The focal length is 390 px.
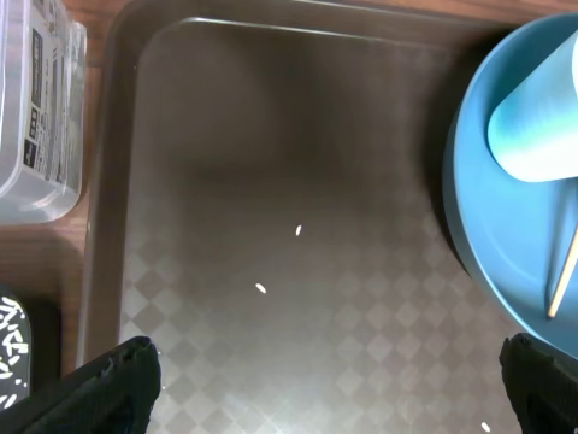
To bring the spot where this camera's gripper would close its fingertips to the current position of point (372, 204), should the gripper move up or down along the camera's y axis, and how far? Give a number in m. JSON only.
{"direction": "up", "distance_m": 0.041}

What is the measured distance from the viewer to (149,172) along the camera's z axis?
22.0 cm

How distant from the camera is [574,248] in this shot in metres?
0.22

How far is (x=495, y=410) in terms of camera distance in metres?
0.22

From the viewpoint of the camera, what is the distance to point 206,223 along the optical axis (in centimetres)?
21.8

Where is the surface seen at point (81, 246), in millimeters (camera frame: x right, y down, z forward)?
(-106, 15, 211)

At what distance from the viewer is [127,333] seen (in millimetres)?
207

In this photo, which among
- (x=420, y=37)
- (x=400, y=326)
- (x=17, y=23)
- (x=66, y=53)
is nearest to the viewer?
(x=17, y=23)

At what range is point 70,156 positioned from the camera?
198 mm

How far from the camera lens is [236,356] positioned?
0.688 feet

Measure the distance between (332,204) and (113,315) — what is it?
0.423ft

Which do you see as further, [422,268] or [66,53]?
[422,268]

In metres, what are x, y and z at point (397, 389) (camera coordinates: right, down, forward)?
(0.062, 0.098, 0.215)

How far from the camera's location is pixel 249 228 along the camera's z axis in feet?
0.72

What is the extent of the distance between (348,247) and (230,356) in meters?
0.09

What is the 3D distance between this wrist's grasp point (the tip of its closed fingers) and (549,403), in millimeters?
48

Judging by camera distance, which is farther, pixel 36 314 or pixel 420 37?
pixel 420 37

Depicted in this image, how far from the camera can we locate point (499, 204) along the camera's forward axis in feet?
0.77

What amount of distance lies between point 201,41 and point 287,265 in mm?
139

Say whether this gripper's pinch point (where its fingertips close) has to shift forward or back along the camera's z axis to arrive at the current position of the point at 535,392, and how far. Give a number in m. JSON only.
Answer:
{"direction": "back", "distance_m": 0.020}

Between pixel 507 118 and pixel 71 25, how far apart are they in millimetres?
236

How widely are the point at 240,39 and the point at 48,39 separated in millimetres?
98

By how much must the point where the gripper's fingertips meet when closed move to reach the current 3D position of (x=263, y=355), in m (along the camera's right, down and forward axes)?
(-0.022, 0.040, 0.116)

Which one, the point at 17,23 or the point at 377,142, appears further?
the point at 377,142

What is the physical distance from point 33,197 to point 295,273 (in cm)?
12.7

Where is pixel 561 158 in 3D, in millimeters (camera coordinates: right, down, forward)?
(141, -30, 188)

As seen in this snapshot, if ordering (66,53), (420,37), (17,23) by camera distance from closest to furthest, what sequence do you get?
(17,23) → (66,53) → (420,37)
